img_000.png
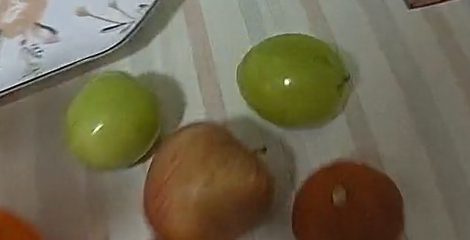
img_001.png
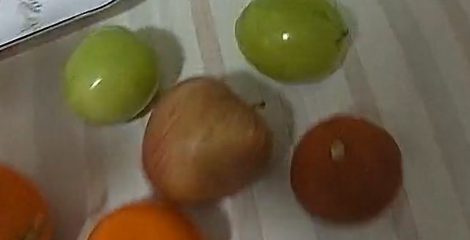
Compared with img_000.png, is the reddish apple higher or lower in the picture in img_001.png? higher
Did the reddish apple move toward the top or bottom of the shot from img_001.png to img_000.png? bottom
